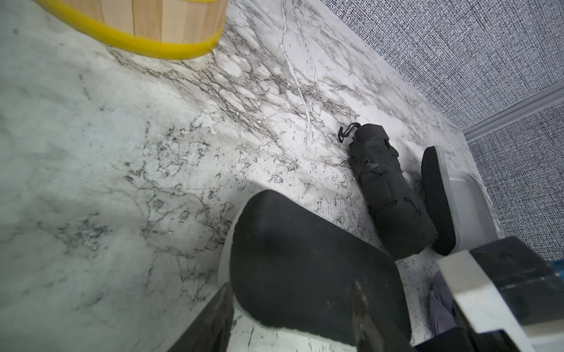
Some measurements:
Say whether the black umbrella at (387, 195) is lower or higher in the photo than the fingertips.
higher
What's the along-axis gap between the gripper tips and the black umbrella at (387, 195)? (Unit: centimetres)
13 centimetres
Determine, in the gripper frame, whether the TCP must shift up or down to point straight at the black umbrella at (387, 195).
down
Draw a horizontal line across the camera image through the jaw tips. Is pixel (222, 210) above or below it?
above
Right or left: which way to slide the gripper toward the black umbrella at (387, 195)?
right
